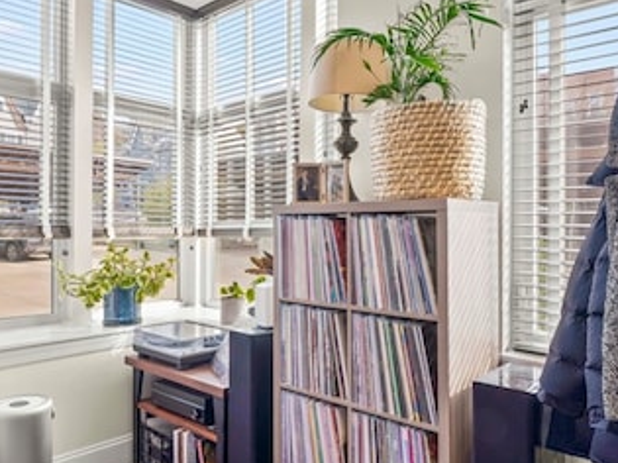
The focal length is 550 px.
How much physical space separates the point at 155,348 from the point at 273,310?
805mm

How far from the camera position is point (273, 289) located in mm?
2043

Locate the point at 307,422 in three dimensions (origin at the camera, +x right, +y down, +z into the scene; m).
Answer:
(-0.01, 0.66, 1.88)

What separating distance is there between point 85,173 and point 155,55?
91 centimetres

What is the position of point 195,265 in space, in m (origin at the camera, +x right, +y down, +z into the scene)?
(-0.74, 0.22, 3.45)

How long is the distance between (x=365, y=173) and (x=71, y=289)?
64.4 inches

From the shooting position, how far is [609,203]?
1.08m

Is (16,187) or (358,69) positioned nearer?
(358,69)

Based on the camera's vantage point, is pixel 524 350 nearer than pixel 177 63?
Yes

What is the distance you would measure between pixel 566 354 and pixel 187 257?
105 inches

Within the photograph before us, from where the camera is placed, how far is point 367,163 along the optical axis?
2307 mm

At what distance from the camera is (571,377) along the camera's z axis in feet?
3.69

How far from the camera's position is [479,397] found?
4.92 ft

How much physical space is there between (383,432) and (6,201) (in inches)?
80.8

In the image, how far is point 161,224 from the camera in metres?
3.30

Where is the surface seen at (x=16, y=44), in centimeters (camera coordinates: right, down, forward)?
(-145, -93, 265)

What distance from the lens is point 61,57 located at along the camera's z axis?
9.28 feet

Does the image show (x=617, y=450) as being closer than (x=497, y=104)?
Yes

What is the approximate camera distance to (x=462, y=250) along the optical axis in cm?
163

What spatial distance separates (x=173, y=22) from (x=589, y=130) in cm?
257

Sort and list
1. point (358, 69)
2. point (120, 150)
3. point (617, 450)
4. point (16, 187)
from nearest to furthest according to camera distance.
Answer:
point (617, 450)
point (358, 69)
point (16, 187)
point (120, 150)

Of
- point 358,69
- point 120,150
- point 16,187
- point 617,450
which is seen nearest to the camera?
point 617,450

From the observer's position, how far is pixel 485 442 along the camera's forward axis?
1.48m
